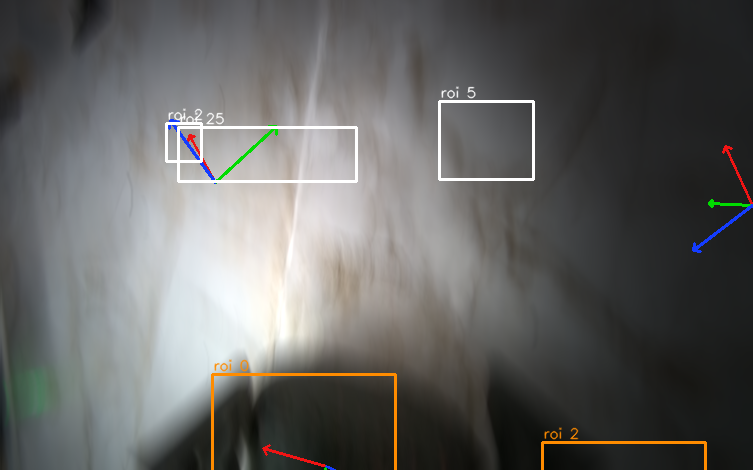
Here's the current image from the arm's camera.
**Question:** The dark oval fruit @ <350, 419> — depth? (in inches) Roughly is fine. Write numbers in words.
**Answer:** Three inches

